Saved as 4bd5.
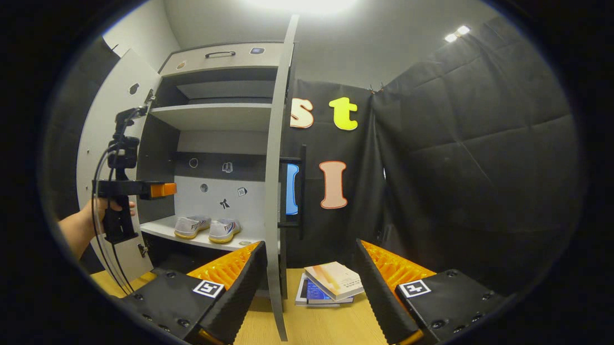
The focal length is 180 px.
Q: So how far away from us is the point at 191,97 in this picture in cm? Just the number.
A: 64.1
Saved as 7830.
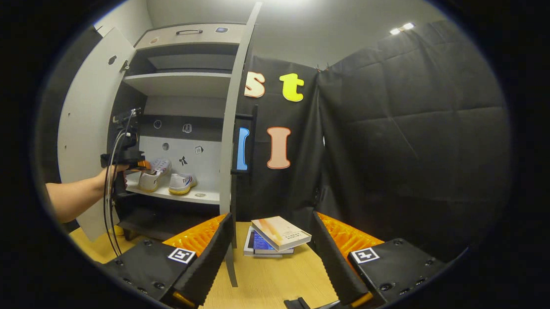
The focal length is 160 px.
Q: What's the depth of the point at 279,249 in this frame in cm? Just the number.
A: 56.6
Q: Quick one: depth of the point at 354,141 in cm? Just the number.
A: 80.9
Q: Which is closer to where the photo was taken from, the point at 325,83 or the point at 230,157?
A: point at 230,157
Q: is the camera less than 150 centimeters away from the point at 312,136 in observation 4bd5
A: Yes.
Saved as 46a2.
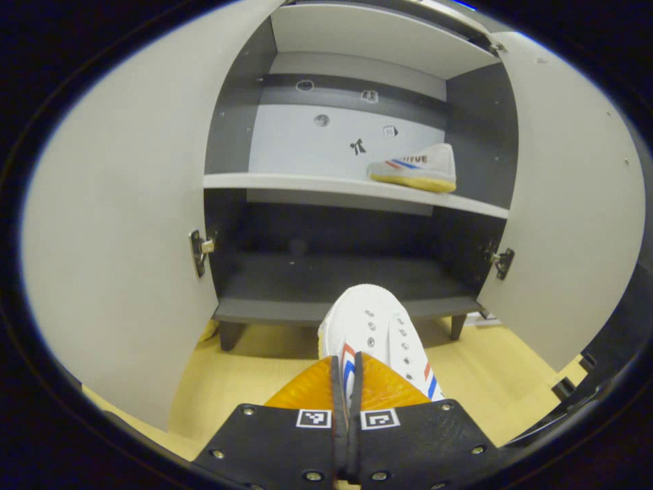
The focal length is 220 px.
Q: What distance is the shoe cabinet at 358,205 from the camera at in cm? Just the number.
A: 54.4
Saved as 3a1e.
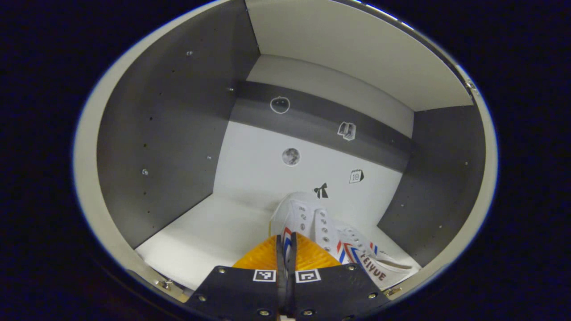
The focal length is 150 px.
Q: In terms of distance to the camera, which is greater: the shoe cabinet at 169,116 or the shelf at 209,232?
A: shelf
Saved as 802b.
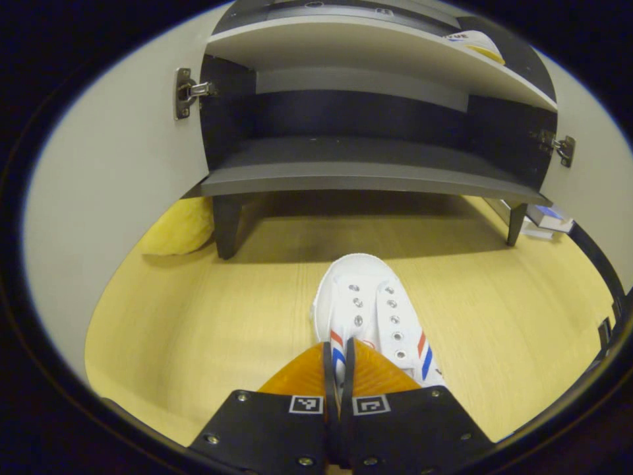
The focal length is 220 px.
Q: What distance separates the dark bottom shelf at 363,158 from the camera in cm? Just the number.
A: 21.5
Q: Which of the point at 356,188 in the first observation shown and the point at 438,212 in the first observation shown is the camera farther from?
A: point at 356,188 in the first observation shown
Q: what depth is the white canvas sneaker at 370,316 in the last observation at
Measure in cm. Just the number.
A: 14.7
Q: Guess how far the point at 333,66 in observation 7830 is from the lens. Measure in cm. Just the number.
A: 96.1
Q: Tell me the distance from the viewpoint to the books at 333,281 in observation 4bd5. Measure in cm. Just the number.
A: 61.8
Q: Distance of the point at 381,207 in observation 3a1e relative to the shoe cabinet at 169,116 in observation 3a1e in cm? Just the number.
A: 53.6
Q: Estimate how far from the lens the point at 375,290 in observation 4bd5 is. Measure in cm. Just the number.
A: 8.0
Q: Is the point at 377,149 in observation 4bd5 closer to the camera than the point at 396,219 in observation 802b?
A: No.
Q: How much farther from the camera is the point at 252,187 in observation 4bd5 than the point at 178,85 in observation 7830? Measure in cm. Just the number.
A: 20.9
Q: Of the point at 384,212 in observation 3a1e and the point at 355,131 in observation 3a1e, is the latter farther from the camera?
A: No.
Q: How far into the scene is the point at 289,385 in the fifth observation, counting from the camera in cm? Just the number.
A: 7.8
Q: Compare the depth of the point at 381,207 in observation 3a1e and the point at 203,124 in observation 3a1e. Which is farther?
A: point at 381,207 in observation 3a1e
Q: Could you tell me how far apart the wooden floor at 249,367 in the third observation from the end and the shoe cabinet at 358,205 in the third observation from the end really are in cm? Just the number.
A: 48.1
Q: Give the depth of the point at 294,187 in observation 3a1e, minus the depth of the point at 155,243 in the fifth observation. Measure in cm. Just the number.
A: 8.8
